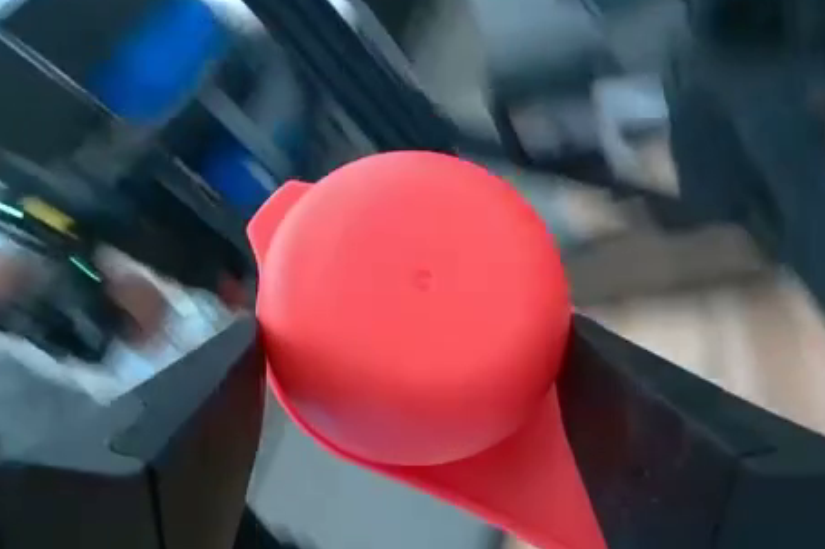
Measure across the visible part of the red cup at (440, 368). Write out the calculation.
True size: about 4.8 cm
Opposite edges: (276, 394), (566, 349)
Apparent size = sqrt((566 - 276)^2 + (394 - 349)^2) = 293 px
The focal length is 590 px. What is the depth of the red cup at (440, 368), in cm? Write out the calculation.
Depth = focal length * true size / apparent size = 590 * 4.8 / 293 = 9.7 cm
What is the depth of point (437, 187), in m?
0.101
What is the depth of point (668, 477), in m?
0.071
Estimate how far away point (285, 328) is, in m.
0.095
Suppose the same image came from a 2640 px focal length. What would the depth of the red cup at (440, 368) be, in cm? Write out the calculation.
Depth = focal length * true size / apparent size = 2640 * 4.8 / 293 = 43.2 cm
